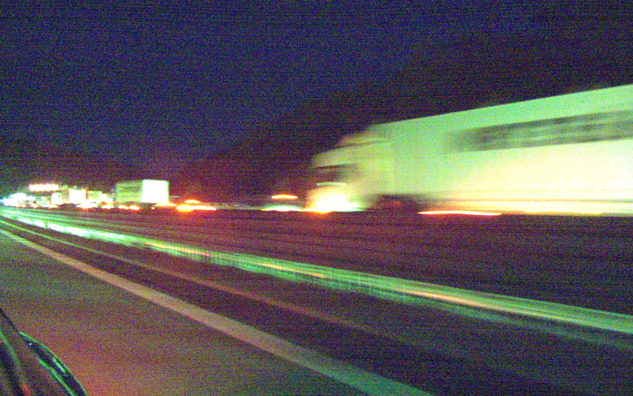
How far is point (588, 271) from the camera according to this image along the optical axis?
279 cm

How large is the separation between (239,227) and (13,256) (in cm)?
827

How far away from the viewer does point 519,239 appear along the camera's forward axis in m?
3.12

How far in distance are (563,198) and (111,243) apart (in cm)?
1358

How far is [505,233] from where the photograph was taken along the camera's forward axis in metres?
3.18

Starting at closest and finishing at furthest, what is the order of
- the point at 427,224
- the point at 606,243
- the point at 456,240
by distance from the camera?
the point at 606,243, the point at 456,240, the point at 427,224

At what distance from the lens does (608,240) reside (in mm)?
2710

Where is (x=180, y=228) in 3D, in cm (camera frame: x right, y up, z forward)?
(-290, -69, 729)

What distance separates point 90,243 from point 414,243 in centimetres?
1150

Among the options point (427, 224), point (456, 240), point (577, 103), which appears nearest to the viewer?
point (456, 240)

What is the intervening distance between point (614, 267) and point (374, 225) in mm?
2234

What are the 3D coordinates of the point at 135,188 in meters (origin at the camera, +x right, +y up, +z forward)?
(-20.36, 0.96, 38.17)

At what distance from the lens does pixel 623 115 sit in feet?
26.2

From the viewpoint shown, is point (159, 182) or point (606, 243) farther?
point (159, 182)

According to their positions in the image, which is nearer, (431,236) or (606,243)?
(606,243)

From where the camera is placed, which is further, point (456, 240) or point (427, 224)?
point (427, 224)

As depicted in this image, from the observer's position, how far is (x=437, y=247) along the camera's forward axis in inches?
143

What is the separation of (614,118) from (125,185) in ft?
145

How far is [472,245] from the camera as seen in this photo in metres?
3.43

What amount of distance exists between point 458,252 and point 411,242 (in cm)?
52

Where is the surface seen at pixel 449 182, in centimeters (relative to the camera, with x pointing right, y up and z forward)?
(441, 43, 1052)

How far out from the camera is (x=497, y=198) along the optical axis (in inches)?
381

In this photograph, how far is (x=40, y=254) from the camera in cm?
980
